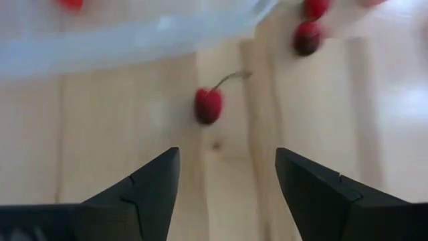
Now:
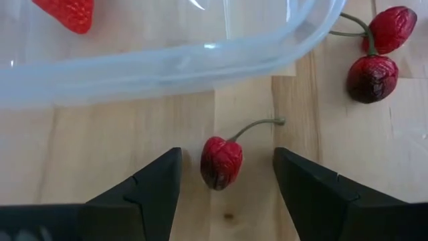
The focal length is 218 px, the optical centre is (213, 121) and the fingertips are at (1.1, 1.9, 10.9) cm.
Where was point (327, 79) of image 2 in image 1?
[278, 41]
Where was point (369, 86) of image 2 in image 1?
[306, 44]
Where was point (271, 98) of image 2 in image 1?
[239, 57]
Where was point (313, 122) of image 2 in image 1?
[270, 72]
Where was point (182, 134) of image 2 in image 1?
[175, 90]
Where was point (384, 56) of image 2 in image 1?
[314, 22]
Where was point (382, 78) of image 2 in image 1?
[313, 38]
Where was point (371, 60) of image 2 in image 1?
[306, 26]
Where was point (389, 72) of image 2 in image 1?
[318, 33]
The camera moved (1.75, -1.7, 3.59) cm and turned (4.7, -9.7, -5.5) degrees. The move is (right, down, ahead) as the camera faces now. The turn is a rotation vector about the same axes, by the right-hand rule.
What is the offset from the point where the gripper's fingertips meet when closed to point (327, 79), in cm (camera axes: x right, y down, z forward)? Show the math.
Match in image 1: (278, 41)
Lens distortion: small
With the camera's turn undone = (278, 41) rotated by (-4.7, 9.7, 5.5) degrees = (325, 65)
Shift in y = 65 - 79 = -14 px
Pixels from centre = 65 - 121 = -56 px
Depth = (focal length * move down - pixels from centre * move ahead) / shift = (218 * (-1.7) - (-56) * 3.59) / (-14) = (-370.6 - (-201.04)) / (-14) = -169.56 / (-14) = 12.1 cm
Right of the camera = (x - centre x) * depth / focal length = (327 - 213) * 12.1 / 218 = 6.3 cm
Down from the camera = (y - centre y) * depth / focal length = (79 - 121) * 12.1 / 218 = -2.3 cm
Offset = (right, down, depth) - fingertips = (6.3, -2.3, 12.1) - (1.1, 1.9, 10.9) = (5.2, -4.2, 1.2) cm
Would closing now pinch that exact spot? no
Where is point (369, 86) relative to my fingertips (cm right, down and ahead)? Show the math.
Match in image 1: (306, 44)
Lens distortion: small
With the camera's turn undone = (306, 44) rotated by (-4.7, 9.7, 5.5) degrees = (357, 69)
Shift in y = 69 - 86 = -17 px
Pixels from centre = 69 - 121 = -52 px
Depth = (focal length * move down - pixels from centre * move ahead) / shift = (218 * (-1.7) - (-52) * 3.59) / (-17) = (-370.6 - (-186.68)) / (-17) = -183.92 / (-17) = 10.8 cm
Right of the camera = (x - centre x) * depth / focal length = (369 - 213) * 10.8 / 218 = 7.7 cm
Down from the camera = (y - centre y) * depth / focal length = (86 - 121) * 10.8 / 218 = -1.7 cm
Offset = (right, down, depth) - fingertips = (7.7, -1.7, 10.8) - (1.1, 1.9, 10.9) = (6.6, -3.6, -0.1) cm
Would closing now pinch that exact spot? no
